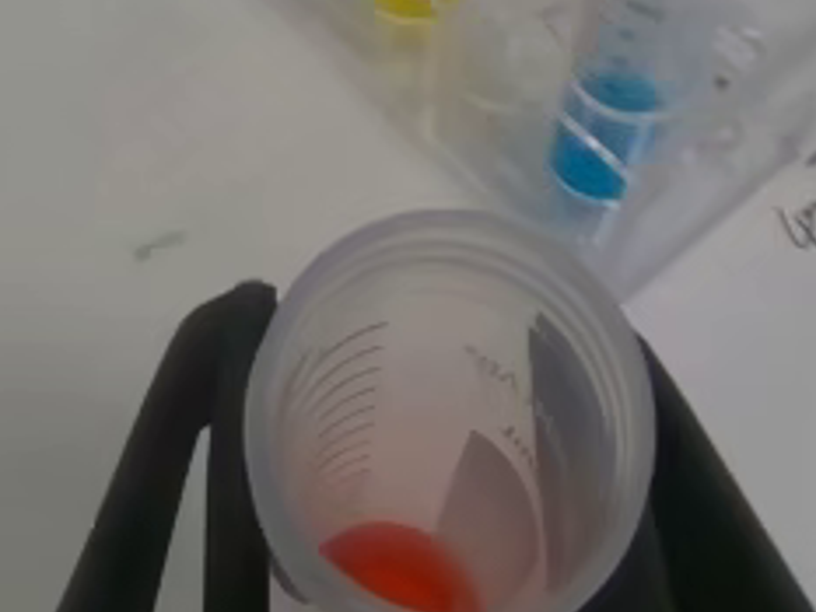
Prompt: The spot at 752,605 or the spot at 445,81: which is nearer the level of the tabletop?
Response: The spot at 445,81

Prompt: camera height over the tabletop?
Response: 0.291 metres

